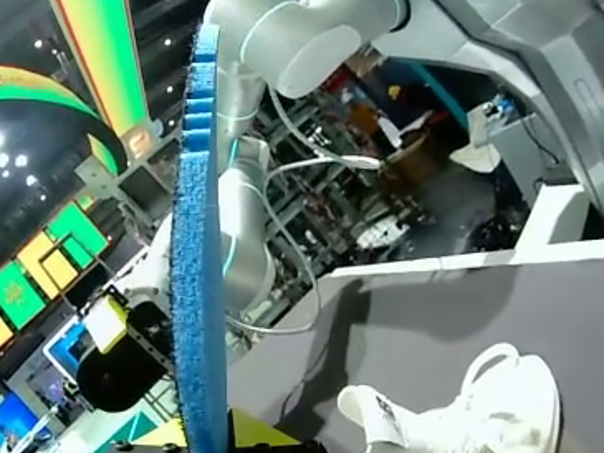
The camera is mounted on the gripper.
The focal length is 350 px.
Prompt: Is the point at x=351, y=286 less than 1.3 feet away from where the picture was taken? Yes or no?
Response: No.

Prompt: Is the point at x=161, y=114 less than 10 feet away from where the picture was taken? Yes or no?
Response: No.

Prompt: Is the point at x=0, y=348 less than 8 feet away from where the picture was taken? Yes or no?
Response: No.

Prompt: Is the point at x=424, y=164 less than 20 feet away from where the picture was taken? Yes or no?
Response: Yes.

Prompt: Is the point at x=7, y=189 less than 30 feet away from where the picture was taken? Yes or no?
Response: Yes.

